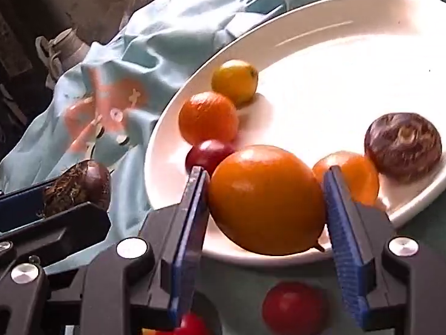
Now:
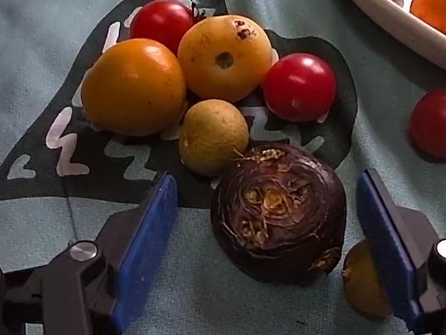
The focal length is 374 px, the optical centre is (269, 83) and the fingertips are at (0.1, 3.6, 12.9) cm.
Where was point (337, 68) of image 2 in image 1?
[207, 311]
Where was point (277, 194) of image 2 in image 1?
out of view
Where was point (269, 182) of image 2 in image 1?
out of view
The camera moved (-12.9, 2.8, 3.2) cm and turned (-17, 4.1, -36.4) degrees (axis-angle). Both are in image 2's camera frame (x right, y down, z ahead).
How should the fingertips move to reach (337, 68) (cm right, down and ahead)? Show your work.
Match in image 1: (207, 311)
Lens distortion: too large to triangulate
Estimated depth ≈ 16.3 cm
Right of the camera = (x − centre x) × depth ÷ focal length = (337 − 269) × 16.3 ÷ 374 = 3.0 cm
Down from the camera = (y − centre y) × depth ÷ focal length = (68 − 83) × 16.3 ÷ 374 = -0.7 cm
Offset = (right, down, depth) − fingertips = (3.0, -0.7, 16.3) − (0.1, 3.6, 12.9) = (2.9, -4.3, 3.4) cm
Is that point where the fingertips would close? no
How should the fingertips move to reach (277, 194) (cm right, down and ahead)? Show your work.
Match in image 1: out of view, so can't triangulate
Estimated depth ≈ 11.0 cm
Right of the camera = (x − centre x) × depth ÷ focal length = (277 − 269) × 11.0 ÷ 374 = 0.2 cm
Down from the camera = (y − centre y) × depth ÷ focal length = (194 − 83) × 11.0 ÷ 374 = 3.3 cm
Offset = (right, down, depth) − fingertips = (0.2, 3.3, 11.0) − (0.1, 3.6, 12.9) = (0.1, -0.3, -1.9) cm
Is that point where the fingertips would close? yes
